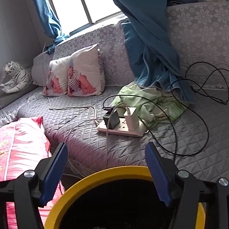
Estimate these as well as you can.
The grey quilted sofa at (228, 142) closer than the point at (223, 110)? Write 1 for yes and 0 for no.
1
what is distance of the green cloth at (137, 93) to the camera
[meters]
Around 0.634 meters.
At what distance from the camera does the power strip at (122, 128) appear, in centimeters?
It's 54.7 centimeters away.
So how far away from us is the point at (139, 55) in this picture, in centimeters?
77.7 centimeters, roughly.
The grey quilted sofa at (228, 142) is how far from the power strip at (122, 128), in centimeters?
It comes to 37.7 centimeters.
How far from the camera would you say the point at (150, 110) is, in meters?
The depth is 0.561 meters.
